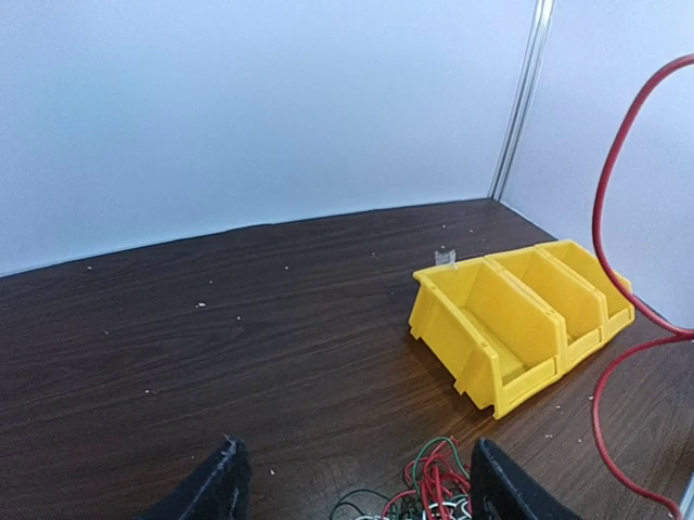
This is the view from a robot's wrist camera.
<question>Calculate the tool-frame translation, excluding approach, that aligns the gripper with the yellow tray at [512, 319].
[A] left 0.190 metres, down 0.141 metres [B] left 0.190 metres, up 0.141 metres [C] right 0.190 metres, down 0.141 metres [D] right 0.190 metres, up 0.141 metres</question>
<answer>C</answer>
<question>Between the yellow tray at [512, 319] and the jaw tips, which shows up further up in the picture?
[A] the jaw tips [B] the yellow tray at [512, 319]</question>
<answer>B</answer>
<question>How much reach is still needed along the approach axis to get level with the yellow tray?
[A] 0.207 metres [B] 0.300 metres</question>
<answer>B</answer>
